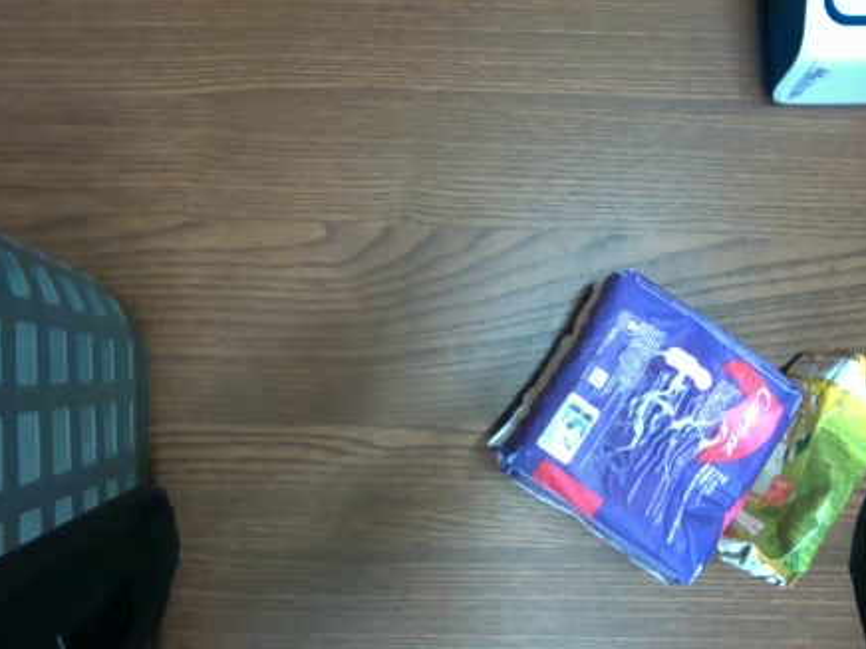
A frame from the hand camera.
### Distance between end-effector fingertips and the yellow-green packet at (825, 451) (metres)?
0.318

### Approach-axis distance from fingertips to the purple packet at (644, 429), please. Measure in metres.
0.204

### What is the separation between the fingertips and the grey basket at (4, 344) (metres)?
0.228

### Does the end effector have to travel left to line up with the purple packet at (644, 429)? Answer yes or no.
no

